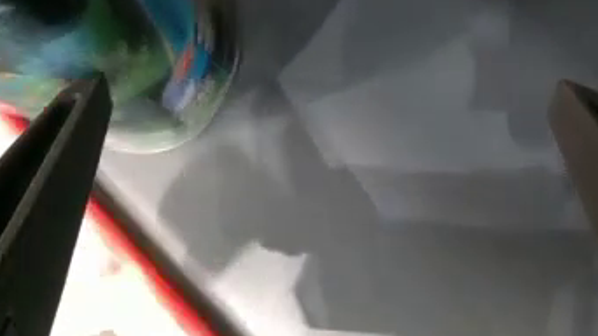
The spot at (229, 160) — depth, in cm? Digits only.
21.5
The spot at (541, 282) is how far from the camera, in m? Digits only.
0.196
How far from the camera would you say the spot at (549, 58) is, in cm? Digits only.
20.3
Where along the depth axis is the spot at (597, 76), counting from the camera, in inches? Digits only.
7.9
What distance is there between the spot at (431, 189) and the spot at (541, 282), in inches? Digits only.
1.8
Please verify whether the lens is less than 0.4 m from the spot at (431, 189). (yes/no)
yes
